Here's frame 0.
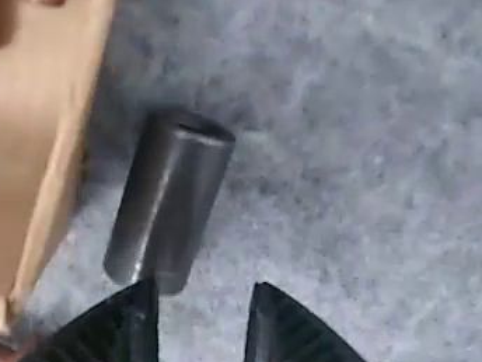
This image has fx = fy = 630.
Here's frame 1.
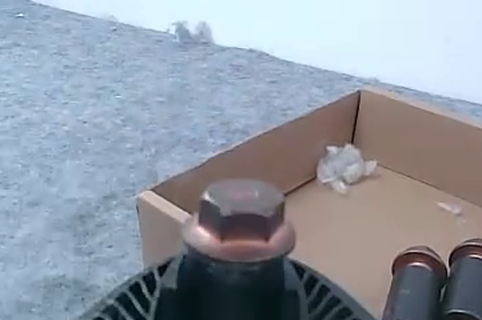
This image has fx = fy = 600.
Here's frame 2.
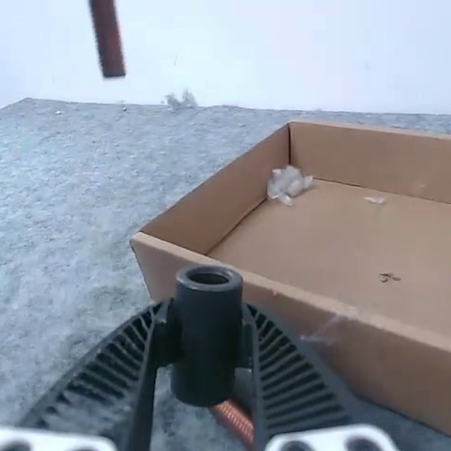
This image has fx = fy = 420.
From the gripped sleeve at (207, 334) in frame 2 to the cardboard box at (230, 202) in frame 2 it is 14.6 cm.
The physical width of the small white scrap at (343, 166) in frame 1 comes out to 2.3 cm.
